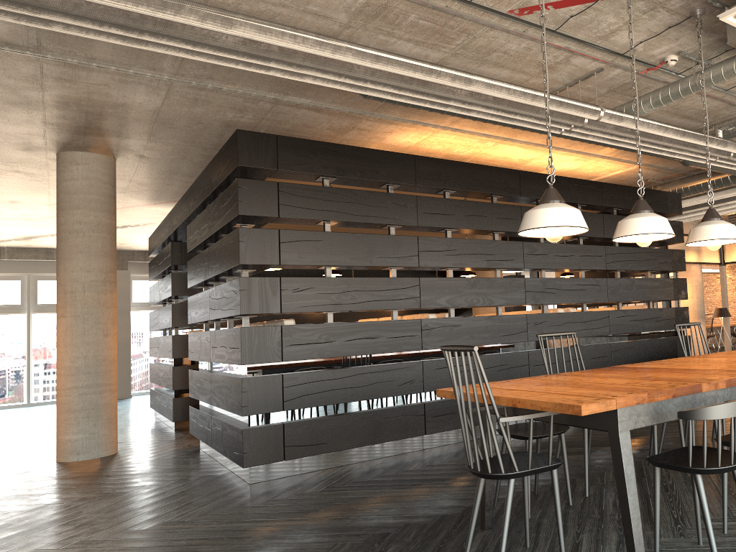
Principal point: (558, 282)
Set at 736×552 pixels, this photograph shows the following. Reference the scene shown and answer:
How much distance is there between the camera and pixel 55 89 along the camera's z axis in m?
4.59

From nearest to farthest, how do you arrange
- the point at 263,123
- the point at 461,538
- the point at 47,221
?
the point at 461,538 → the point at 263,123 → the point at 47,221

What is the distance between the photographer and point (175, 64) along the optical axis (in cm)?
429

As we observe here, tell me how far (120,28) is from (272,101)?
2024mm

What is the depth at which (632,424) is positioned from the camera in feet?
8.23

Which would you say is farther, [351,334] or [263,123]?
[263,123]

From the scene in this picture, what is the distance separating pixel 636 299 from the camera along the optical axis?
24.3 ft

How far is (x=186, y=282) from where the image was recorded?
750 centimetres

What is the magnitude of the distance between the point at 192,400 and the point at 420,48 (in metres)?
5.71

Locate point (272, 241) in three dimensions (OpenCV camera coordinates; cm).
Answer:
(-227, -33, 477)

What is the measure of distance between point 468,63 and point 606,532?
135 inches

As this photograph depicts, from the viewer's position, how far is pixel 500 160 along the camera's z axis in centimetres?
731

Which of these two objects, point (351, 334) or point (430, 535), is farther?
point (351, 334)

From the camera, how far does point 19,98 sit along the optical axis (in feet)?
15.5

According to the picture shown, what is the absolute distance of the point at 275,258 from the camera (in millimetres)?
4770

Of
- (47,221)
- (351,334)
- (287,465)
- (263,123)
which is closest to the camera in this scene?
(287,465)

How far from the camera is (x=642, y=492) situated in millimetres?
3782

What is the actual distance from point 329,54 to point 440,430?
3440 millimetres

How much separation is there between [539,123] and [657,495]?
3177 millimetres

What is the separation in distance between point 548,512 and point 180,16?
10.7ft

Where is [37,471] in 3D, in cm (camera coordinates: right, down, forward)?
(-478, 174, 550)

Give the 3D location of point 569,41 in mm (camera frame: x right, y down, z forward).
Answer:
(80, -1721, 4275)

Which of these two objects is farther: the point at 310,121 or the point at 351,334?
the point at 310,121
